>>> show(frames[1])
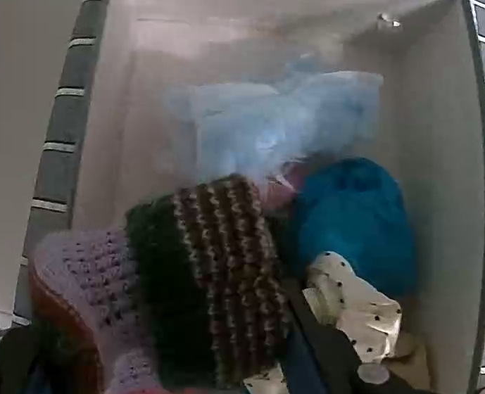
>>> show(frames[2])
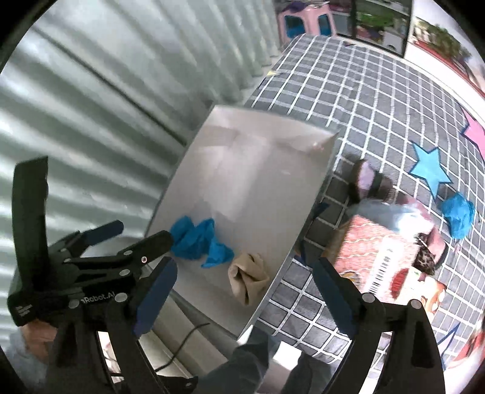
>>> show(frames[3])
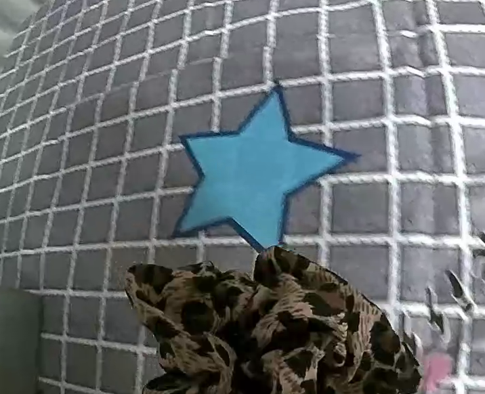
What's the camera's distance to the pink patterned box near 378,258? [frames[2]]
4.8 inches

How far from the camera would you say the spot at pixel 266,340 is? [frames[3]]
3.7 inches

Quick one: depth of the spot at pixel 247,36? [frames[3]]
12.9 inches

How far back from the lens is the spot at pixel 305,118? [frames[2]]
12.8 inches

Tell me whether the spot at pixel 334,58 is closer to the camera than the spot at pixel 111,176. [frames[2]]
yep

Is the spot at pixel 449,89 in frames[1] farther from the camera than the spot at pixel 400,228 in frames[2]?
yep

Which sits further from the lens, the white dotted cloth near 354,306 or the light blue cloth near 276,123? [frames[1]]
the light blue cloth

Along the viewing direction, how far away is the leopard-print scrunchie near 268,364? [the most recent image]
3.5 inches

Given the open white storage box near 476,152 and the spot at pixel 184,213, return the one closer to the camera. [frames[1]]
the spot at pixel 184,213

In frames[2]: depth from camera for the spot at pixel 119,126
21.5 inches

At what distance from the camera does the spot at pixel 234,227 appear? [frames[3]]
10.7 inches

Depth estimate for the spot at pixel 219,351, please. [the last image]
3.6 inches

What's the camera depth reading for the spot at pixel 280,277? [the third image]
4.4 inches

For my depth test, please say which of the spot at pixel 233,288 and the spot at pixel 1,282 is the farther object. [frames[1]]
the spot at pixel 1,282

